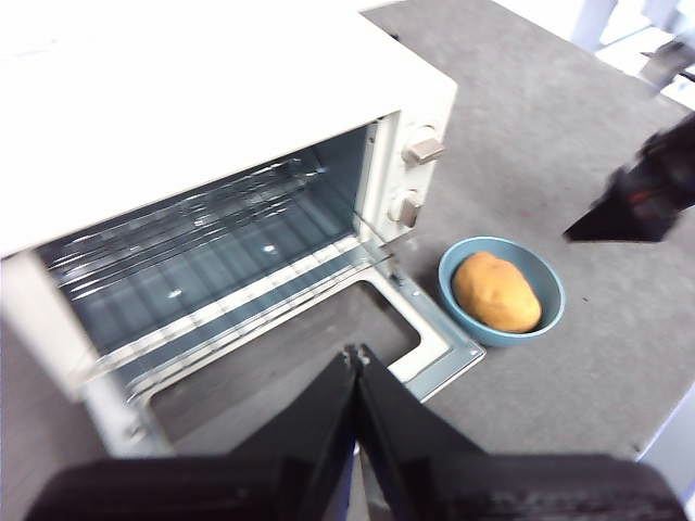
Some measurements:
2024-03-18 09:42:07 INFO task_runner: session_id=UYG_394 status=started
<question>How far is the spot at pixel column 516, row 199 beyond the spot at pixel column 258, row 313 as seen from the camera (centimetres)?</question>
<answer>19.7 cm</answer>
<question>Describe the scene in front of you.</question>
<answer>A white toaster oven sits on a grey surface with its door open, showing an empty wire rack inside. To the right of it is a blue bowl holding a rounded orange-brown item. My dark gripper is at the bottom of the view, and another dark, blurry shape comes in from the right.</answer>
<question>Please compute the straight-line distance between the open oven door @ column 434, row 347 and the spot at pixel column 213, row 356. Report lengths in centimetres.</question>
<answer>19.9 cm</answer>
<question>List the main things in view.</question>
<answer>Toaster oven, wire rack, two knobs, blue bowl, orange-brown item, dark gripper</answer>
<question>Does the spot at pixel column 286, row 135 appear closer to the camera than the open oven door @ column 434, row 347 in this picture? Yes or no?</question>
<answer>Yes</answer>
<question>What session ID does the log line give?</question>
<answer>UYG_394</answer>
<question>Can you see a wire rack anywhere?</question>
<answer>Yes, there is a wire rack in view.</answer>
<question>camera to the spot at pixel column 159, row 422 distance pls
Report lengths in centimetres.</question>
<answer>42.1 cm</answer>
